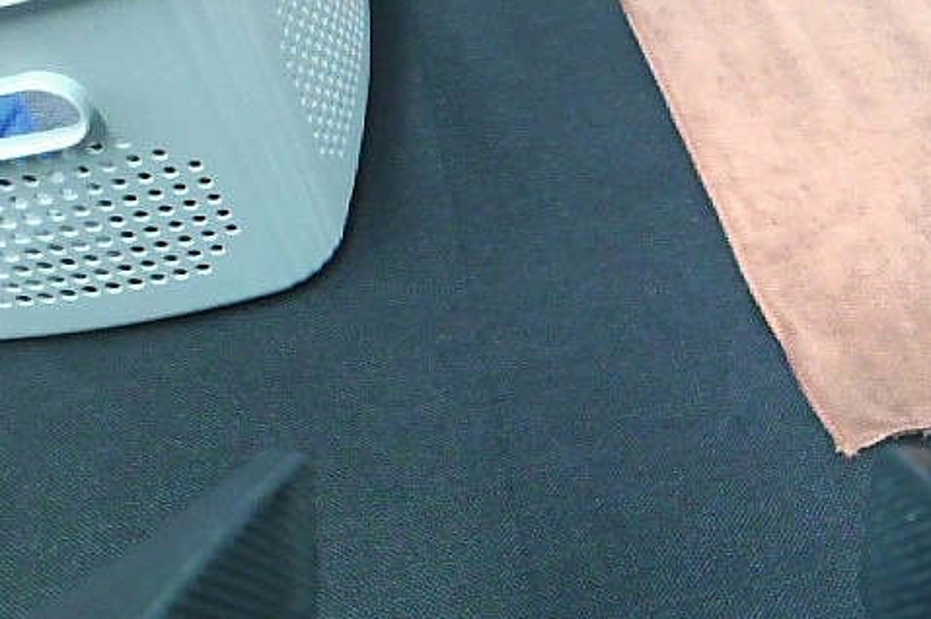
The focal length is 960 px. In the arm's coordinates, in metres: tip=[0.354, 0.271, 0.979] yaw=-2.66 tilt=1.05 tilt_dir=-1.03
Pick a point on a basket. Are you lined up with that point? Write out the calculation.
Basket: pixel (199, 57)
Going straight down, the gripper lands: below the image
Error right in the image ~ -0.148 m
Error up in the image ~ 0.229 m
Image right, in the arm's axes = (cos(yaw), sin(yaw)) = (cos(-2.66), sin(-2.66)) = (-0.886, -0.463)
Image up, in the arm's axes = (-sin(yaw), cos(yaw)) = (0.463, -0.886)
Move = error right * image right + error up * image up = -0.148 * (-0.886, -0.463) + 0.229 * (0.463, -0.886) = (0.237, -0.134) m
Goal = tip + move = (0.354, 0.271) + (0.237, -0.134) = (0.591, 0.137) m
Length of the move = sqrt(0.237**2 + (-0.134)**2) = 0.272 m
Lined up (within 0.02 m)? 0.272 >= 0.02, so no
